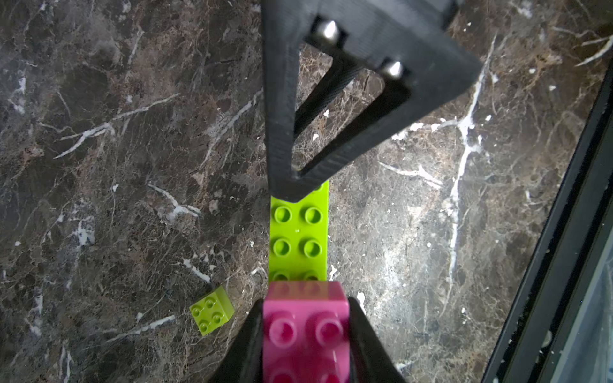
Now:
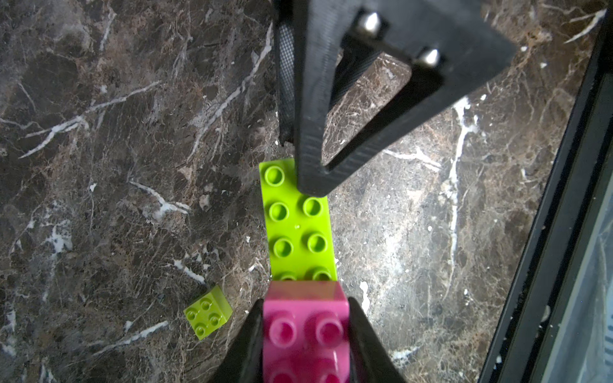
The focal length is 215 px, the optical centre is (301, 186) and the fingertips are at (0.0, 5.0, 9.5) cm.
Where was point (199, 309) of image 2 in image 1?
[203, 306]
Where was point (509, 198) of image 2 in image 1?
[512, 219]
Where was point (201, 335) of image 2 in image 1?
[204, 332]
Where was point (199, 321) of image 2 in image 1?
[202, 318]
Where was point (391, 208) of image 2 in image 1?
[391, 223]
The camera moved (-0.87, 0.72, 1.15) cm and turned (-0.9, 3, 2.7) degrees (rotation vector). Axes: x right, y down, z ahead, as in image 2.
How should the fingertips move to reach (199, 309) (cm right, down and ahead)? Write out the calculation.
Match in image 1: (203, 306)
Lens distortion: small
Corrected for the turn = (203, 306) rotated by (0.9, -3, -2.7) degrees = (196, 309)
Parallax in x = 196 - 199 = -3 px, too small to triangulate
Depth ≈ 20.7 cm
Right of the camera ≈ -9.8 cm
Down from the camera ≈ 11.1 cm
From the fingertips = (right, down, depth) - fingertips = (-9.8, 11.1, 20.7) - (0.0, 5.0, 9.5) = (-9.8, 6.1, 11.2) cm
If I closed now, would that point be between the fingertips? no
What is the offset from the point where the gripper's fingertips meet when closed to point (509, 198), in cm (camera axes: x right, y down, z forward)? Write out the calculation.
Match in image 1: (512, 219)
Lens distortion: small
Corrected for the turn = (512, 219) rotated by (0.9, -3, -2.7) degrees = (492, 205)
Parallax in x = 492 - 509 = -17 px
Pixels from centre = 492 - 301 = 191 px
Depth = (focal length × move right - pixels from centre × move ahead) / parallax = (215 × (-0.87) - 191 × 1.15) / (-17) = (-187.05 - 219.65) / (-17) = -406.7 / (-17) = 23.9 cm
Right of the camera ≈ 23.3 cm
Down from the camera ≈ 1.3 cm
From the fingertips = (right, down, depth) - fingertips = (23.3, 1.3, 23.9) - (0.0, 5.0, 9.5) = (23.3, -3.7, 14.4) cm
If I closed now, would that point be between the fingertips? no
